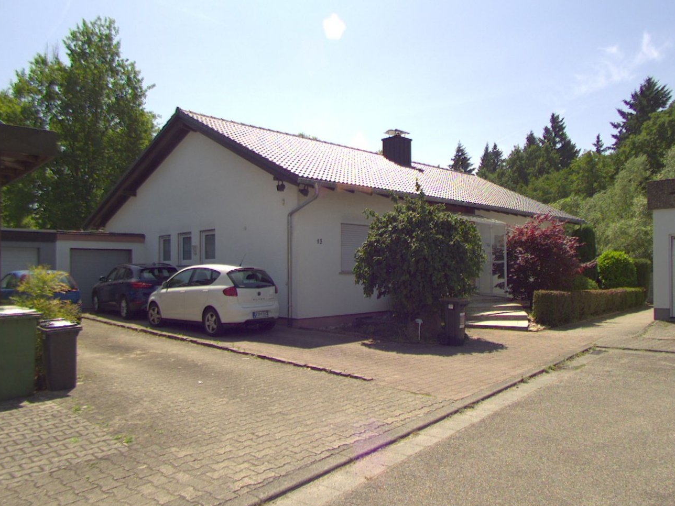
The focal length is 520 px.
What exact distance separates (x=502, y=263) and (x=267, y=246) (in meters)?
8.14

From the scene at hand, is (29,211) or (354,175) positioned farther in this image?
(29,211)

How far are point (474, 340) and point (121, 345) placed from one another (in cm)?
719

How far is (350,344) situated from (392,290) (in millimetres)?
1443

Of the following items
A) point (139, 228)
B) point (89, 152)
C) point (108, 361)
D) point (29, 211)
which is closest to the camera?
point (108, 361)

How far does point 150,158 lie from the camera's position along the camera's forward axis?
1819cm

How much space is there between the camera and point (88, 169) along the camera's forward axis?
33.4 meters

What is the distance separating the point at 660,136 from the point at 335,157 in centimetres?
6853

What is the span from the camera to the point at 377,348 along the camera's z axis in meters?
9.96

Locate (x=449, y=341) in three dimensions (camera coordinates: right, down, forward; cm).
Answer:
(223, 171, 1039)

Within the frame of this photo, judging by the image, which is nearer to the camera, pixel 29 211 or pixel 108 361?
pixel 108 361

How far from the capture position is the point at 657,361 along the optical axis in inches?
349

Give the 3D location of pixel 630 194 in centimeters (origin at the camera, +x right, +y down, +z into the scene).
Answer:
(2991, -578, 5421)

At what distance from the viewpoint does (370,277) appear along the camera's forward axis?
11.1m

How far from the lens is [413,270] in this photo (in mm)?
10346

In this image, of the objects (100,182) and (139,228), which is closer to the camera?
(139,228)

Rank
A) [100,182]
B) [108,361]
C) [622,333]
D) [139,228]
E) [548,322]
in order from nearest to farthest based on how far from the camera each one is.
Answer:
[108,361]
[622,333]
[548,322]
[139,228]
[100,182]

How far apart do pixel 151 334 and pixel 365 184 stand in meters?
6.44

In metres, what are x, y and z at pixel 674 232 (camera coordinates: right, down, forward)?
(8.72, -0.52, 13.77)

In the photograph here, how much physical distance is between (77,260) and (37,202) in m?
15.0

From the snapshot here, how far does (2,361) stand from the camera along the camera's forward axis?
236 inches

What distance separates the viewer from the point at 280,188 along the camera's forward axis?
13.0m

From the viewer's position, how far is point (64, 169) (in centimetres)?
3527
